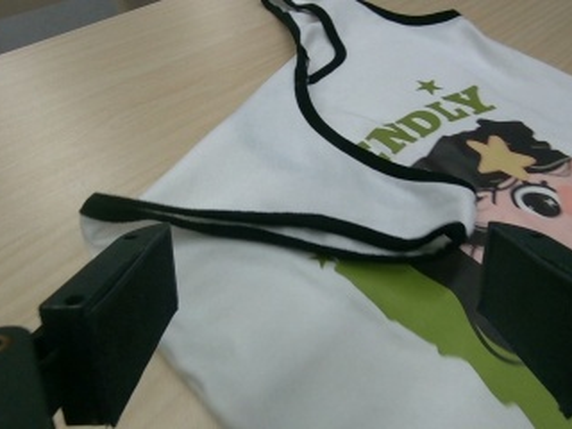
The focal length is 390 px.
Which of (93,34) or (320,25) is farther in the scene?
(93,34)

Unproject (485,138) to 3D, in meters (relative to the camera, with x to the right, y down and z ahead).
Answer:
(0.123, -0.047, 0.236)

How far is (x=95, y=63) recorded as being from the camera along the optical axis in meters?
0.32

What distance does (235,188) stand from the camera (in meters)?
0.21

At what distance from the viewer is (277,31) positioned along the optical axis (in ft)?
1.13

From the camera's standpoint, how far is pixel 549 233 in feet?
0.62

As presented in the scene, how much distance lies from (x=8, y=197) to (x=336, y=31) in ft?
0.90

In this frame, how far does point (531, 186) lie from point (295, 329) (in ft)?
0.51

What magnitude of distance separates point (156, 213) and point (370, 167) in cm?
11.9

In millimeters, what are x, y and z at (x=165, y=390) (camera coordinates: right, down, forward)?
(-48, 71, 156)

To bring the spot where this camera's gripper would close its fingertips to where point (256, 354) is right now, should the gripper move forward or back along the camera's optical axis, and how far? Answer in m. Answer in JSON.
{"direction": "forward", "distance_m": 0.047}

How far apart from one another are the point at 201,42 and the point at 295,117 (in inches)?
5.90

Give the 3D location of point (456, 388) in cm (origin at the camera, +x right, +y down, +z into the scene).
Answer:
(6.6, 6.7, 14.7)

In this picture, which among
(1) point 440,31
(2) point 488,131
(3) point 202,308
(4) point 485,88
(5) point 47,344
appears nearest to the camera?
(5) point 47,344

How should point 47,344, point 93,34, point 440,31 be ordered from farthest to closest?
point 93,34
point 440,31
point 47,344

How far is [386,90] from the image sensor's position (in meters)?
0.28

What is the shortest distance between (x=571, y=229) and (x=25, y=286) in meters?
0.27

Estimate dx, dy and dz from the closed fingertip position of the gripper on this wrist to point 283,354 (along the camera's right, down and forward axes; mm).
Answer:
(-14, 51, 47)

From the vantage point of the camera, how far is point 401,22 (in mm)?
335

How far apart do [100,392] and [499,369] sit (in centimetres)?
14.7

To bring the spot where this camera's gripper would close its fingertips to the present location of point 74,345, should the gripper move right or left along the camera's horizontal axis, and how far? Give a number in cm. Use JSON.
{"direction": "left", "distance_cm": 4.8}

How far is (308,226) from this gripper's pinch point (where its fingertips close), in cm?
8.1

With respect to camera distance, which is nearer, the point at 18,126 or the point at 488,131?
the point at 488,131

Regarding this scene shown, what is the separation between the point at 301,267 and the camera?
7.24 inches

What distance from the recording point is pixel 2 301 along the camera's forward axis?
0.18 m

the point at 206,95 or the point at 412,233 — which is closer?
the point at 412,233

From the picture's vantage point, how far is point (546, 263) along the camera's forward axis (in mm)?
76
